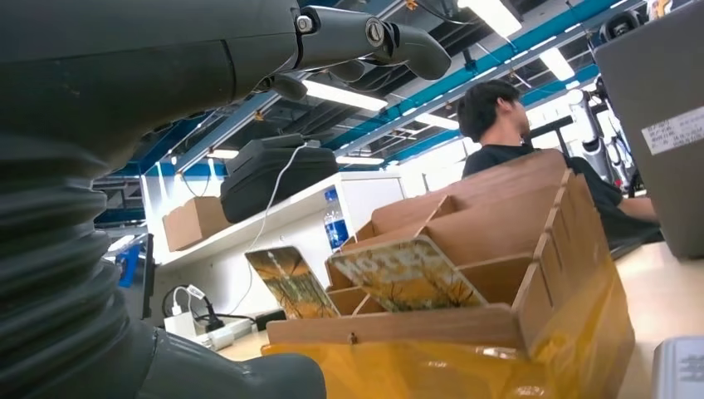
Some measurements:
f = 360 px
Is distance camera to point (499, 381) smaller than 9.4 centimetres? (yes/no)
Answer: no
For this image, determine the depth of point (448, 320). Report lengths in centimeters.
Answer: 15.2
